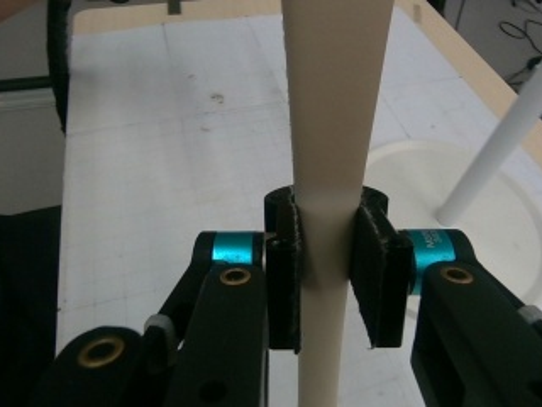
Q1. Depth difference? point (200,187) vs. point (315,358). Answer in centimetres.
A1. 24.1cm.

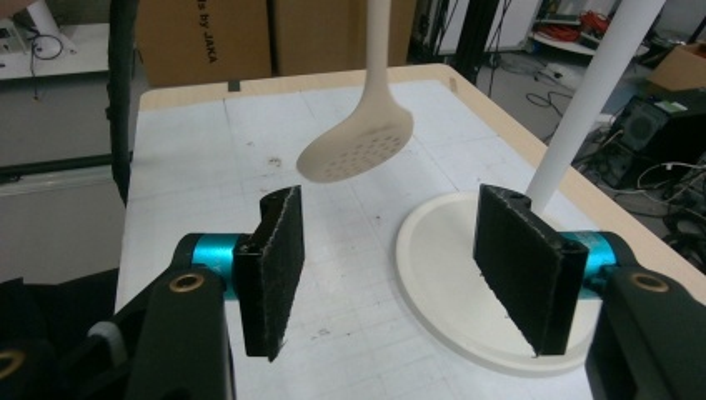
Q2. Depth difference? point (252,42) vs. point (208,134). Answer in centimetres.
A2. 140.2cm.

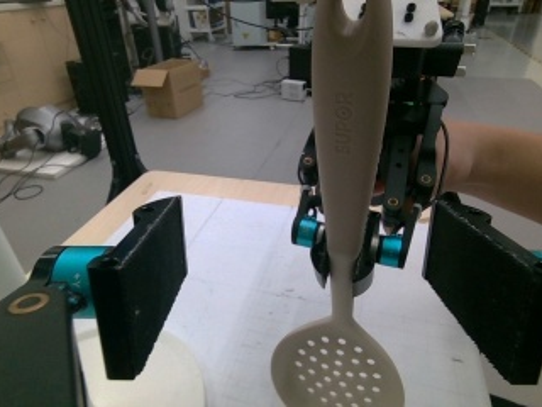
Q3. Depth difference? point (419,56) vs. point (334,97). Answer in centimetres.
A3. 6.4cm.

